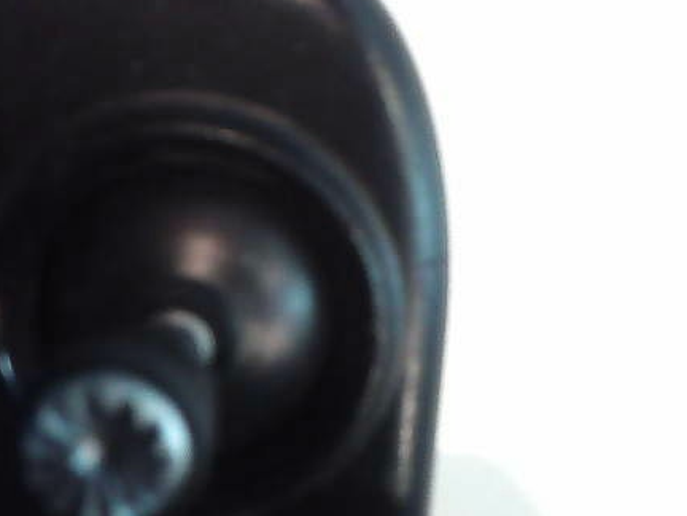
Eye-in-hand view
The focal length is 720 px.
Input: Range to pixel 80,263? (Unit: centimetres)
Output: Pixel 80,263 sits about 5.8 centimetres away.
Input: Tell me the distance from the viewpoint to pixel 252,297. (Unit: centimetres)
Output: Estimated at 5.7 centimetres.
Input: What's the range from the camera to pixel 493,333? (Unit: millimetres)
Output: Close to 94 millimetres.
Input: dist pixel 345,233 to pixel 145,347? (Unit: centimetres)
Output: Just about 1.7 centimetres.
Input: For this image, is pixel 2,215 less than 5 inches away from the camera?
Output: yes
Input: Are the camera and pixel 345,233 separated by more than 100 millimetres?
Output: no
